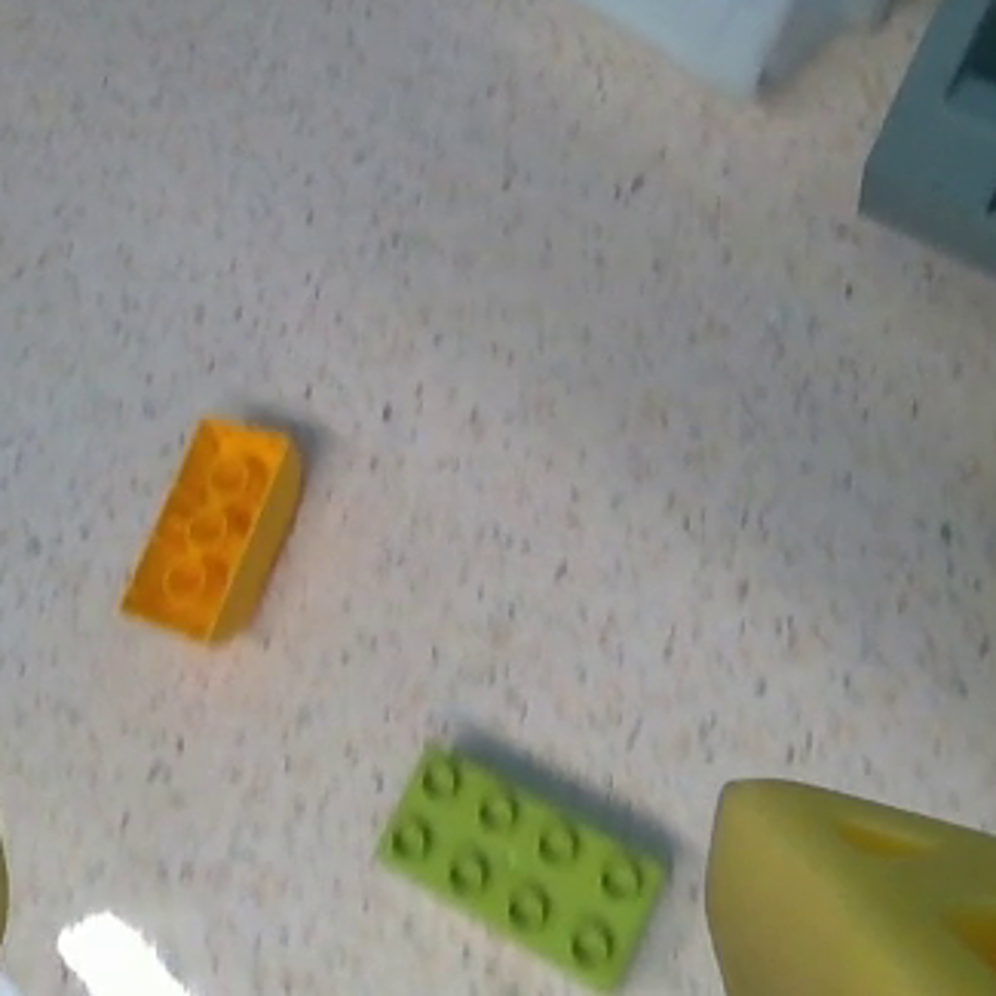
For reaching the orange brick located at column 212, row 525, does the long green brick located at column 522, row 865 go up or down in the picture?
Up
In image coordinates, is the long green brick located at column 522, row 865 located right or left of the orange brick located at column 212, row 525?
Right
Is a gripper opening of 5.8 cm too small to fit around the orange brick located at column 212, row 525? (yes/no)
No
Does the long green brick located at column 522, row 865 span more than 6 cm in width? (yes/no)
No
